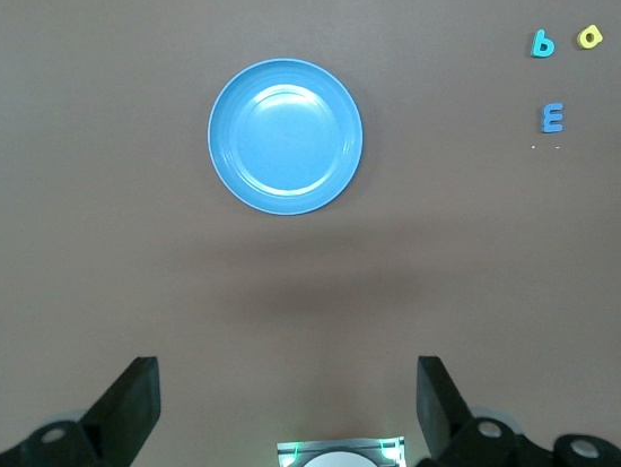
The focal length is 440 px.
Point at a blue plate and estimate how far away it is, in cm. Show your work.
Pixel: (285, 122)
Edges: (285, 59), (285, 214)
Span in the image = 214 - 59 = 155 px
True span ≈ 19.8 cm
Distance from the camera = focal length · true span / span in the image = 440 · 19.8 / 155 = 56.2 cm
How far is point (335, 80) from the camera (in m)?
0.544
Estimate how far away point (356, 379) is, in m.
0.641
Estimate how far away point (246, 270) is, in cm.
61.5
